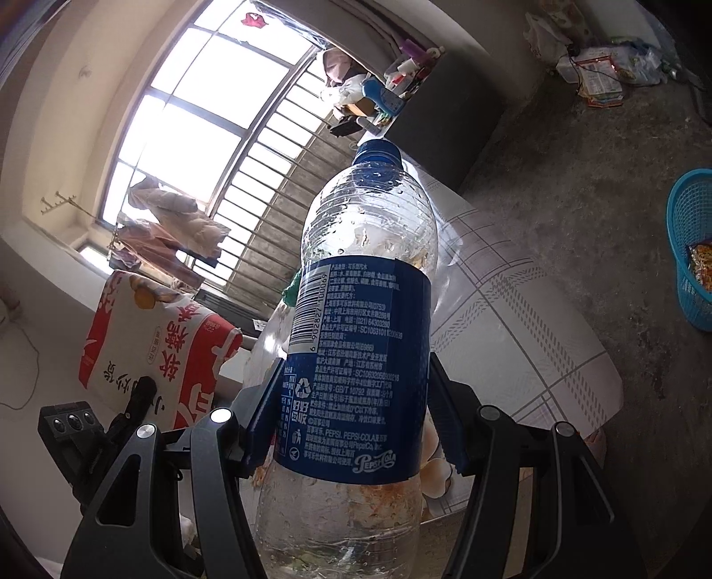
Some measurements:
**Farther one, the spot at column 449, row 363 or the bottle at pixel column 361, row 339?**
The spot at column 449, row 363

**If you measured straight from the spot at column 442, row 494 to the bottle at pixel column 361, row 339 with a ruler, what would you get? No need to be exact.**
Around 134 mm

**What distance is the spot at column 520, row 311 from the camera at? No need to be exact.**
Around 155 mm

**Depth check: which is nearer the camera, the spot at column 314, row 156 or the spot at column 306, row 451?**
The spot at column 306, row 451

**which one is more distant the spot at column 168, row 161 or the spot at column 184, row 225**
The spot at column 168, row 161

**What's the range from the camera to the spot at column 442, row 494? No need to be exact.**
Around 133 mm

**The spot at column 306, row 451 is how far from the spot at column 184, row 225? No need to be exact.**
Around 2041 mm

